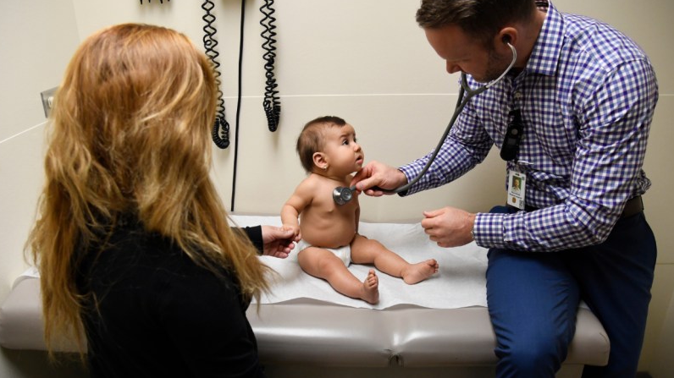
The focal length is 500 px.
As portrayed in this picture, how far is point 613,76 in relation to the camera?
3.57ft

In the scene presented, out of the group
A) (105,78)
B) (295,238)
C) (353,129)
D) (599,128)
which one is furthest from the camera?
(353,129)

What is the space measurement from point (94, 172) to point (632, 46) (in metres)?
1.13

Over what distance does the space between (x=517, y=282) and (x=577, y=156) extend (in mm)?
335

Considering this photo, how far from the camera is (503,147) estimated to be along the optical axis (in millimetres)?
1323

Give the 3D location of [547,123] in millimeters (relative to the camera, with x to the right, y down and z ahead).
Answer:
(506, -157, 1220)

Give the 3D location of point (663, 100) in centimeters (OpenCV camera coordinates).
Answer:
(106, -29, 165)

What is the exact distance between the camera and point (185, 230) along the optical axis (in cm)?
79

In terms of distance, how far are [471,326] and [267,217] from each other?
819mm

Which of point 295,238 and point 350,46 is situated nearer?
point 295,238

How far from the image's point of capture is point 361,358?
1.19 m

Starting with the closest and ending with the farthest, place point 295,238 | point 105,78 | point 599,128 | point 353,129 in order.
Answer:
1. point 105,78
2. point 599,128
3. point 295,238
4. point 353,129

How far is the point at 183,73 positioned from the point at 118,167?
0.58 feet

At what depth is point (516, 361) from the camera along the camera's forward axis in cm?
111

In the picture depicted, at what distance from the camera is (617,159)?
110cm

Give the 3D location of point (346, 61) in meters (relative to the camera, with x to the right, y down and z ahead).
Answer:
(0.03, -0.42, 1.66)

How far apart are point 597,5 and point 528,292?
0.96 m

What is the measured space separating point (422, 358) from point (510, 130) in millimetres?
604

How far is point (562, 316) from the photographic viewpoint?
1.18 meters

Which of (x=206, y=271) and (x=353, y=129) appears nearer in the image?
(x=206, y=271)

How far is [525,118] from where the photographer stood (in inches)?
49.8

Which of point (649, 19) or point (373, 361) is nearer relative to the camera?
point (373, 361)

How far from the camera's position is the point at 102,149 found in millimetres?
777
